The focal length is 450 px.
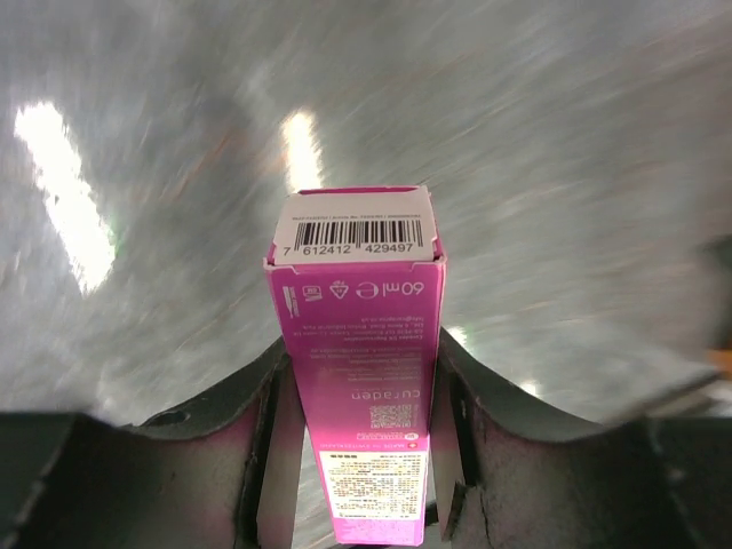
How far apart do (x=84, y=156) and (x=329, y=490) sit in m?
0.163

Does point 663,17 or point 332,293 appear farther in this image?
point 663,17

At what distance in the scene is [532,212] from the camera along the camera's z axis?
302 millimetres

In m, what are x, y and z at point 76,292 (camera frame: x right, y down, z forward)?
(-0.134, 0.007, 0.200)

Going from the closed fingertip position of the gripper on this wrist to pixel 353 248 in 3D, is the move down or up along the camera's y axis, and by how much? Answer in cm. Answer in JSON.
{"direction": "up", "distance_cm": 2.4}

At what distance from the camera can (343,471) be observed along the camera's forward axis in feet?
0.477

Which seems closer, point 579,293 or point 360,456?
point 360,456

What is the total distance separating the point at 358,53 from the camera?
212mm

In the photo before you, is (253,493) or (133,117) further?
(133,117)

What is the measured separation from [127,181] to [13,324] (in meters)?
0.081

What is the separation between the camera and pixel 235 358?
0.815 feet

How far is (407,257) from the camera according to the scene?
0.305 feet

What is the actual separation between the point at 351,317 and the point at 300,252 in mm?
19

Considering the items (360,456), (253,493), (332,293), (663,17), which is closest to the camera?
(253,493)

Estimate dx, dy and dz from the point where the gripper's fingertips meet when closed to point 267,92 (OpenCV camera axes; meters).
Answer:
(-0.046, -0.102, 0.053)

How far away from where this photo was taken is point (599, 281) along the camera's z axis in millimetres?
365

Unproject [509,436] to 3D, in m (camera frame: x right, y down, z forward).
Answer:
(0.018, 0.021, 0.059)

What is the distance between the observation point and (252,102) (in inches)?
7.89

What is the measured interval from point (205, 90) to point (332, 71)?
59mm

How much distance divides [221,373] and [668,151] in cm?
35.5

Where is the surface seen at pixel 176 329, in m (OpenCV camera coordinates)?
(-0.100, 0.027, 0.227)

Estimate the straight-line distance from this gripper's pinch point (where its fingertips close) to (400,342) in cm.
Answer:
4.4

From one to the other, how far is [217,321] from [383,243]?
165 millimetres

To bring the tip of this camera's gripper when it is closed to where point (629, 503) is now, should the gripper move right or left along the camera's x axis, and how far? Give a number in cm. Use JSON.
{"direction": "right", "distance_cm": 2.2}

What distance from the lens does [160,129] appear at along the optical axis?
0.190 metres

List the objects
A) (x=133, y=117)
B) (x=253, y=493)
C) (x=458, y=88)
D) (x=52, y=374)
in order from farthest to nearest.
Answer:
(x=458, y=88), (x=52, y=374), (x=133, y=117), (x=253, y=493)

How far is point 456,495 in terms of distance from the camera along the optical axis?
86 mm
